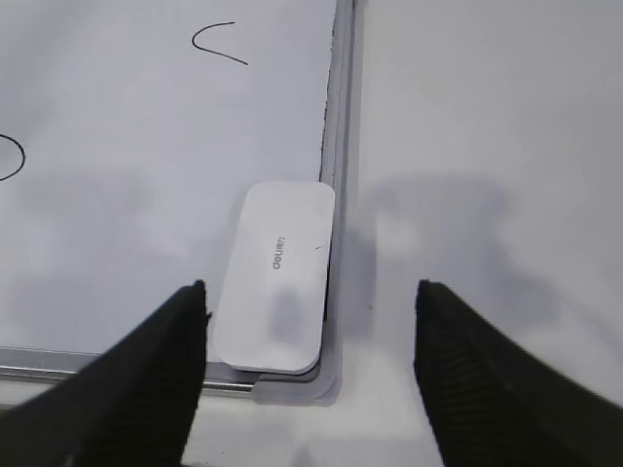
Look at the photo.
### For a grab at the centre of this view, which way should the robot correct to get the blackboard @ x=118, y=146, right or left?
left

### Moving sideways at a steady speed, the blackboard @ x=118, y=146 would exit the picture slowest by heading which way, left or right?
right

